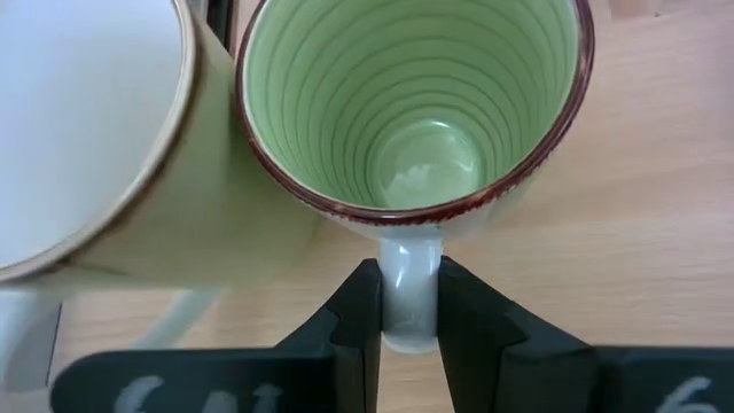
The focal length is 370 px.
Camera-to-spot at 244,193 range (centimeters)? Leave out the unit. 11.3
Distance from camera: which is greater, the spot at 196,341 or the spot at 708,335? spot at 196,341
Next: the spot at 475,244 or the spot at 40,236, which is closer to the camera? spot at 40,236
Report the point-to-point distance between the spot at 196,341 and the spot at 242,216. (in centimeters) Leave out the unit. 9.7
Tell me how far into the scene the spot at 242,216 sits, measured from the camera. (in centimeters) Leave out the unit. 11.8
Compute the norm of the vector from the spot at 708,335 to the spot at 244,193. (in centimeters) Leave out the unit. 18.1
How far is the spot at 475,244 located from the spot at 40,236 (centimeters)? Leave out the unit. 14.7
